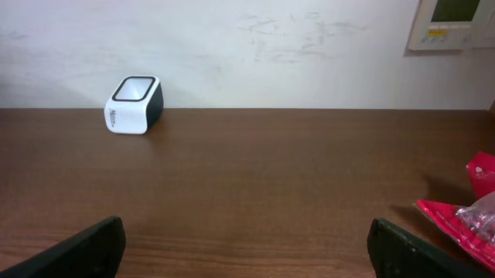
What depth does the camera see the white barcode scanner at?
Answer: About 19.6in
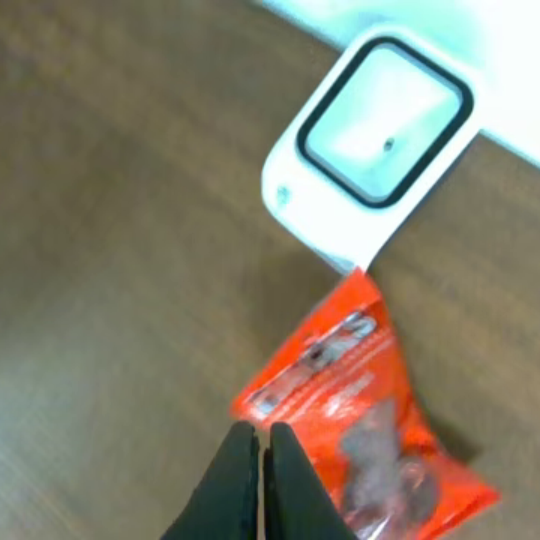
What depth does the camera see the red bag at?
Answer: About 12.6in
